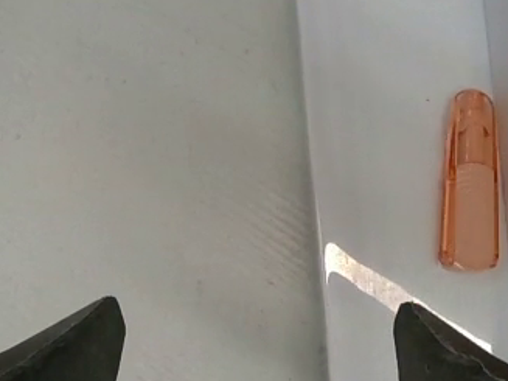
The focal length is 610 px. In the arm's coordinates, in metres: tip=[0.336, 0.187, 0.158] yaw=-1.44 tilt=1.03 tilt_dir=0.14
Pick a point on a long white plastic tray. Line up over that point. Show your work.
Long white plastic tray: at (384, 36)
Where the gripper would land: (273, 324)
Gap right in the image ≈ 0.053 m
Gap up in the image ≈ 0.140 m
Image right, in the arm's axes = (cos(yaw), sin(yaw)) = (cos(-1.44), sin(-1.44)) = (0.130, -0.991)
Image up, in the arm's axes = (-sin(yaw), cos(yaw)) = (0.991, 0.130)
Move = gap right × image right + gap up × image up = 0.053 × (0.130, -0.991) + 0.140 × (0.991, 0.130) = (0.146, -0.034) m
Goal = tip + move = (0.336, 0.187) + (0.146, -0.034) = (0.482, 0.153) m
Distance to move = √(0.146² + (-0.034)²) = 0.150 m
Already lined up (within 0.02 m)? 0.150 ≥ 0.02, so no
